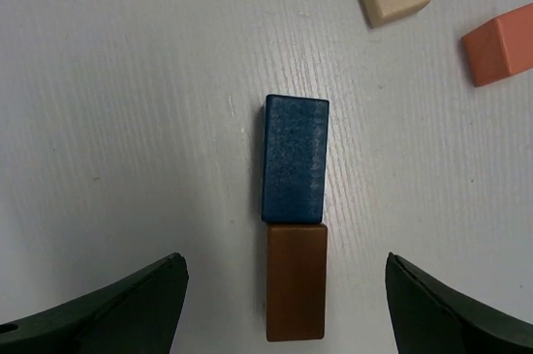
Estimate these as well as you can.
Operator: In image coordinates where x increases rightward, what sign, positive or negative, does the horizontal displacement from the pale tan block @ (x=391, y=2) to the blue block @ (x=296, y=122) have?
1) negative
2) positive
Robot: 1
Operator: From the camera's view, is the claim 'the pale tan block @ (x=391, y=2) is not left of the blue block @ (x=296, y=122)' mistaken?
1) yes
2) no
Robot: 2
